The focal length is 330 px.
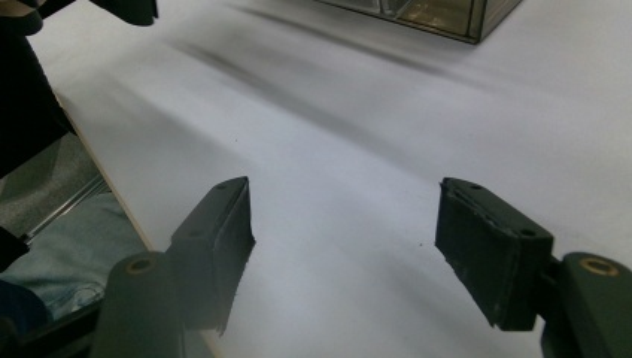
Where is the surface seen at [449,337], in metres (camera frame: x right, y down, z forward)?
(0.052, 0.062, 0.124)

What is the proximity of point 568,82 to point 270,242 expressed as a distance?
0.181m

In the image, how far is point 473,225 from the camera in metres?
0.078

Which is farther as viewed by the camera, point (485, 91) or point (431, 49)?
point (431, 49)

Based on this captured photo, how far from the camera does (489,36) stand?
0.207 meters

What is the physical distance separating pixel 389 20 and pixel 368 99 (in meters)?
0.080

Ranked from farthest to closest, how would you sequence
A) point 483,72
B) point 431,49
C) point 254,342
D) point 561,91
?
point 431,49 > point 483,72 > point 561,91 > point 254,342

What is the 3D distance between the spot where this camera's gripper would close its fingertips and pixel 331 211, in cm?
5.6

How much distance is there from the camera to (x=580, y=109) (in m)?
0.163

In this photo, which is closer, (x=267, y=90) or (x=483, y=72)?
(x=483, y=72)

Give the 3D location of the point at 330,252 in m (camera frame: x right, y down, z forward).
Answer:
(0.007, 0.036, 0.155)

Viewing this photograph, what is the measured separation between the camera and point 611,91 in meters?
0.164

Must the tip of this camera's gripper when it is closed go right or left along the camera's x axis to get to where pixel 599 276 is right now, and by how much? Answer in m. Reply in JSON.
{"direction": "right", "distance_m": 0.043}

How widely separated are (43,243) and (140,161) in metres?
0.188

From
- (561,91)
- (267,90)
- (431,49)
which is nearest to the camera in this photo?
(561,91)

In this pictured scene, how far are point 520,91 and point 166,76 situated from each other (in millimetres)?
267

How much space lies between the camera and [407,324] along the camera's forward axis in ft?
0.428

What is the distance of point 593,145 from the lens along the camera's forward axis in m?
0.151

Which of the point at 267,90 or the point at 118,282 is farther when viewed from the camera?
the point at 267,90

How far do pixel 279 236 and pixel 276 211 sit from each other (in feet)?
0.050

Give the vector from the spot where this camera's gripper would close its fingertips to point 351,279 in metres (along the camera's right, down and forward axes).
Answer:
(0.007, 0.039, 0.034)

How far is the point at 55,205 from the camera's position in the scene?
3.907 feet

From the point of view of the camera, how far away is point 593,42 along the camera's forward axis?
0.601ft

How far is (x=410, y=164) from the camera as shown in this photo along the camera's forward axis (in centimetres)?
17.1

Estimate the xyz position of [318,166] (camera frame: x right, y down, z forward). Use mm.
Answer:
(2, -7, 185)

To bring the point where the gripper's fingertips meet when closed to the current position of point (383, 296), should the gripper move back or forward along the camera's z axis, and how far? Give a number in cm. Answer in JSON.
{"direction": "forward", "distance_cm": 2.6}
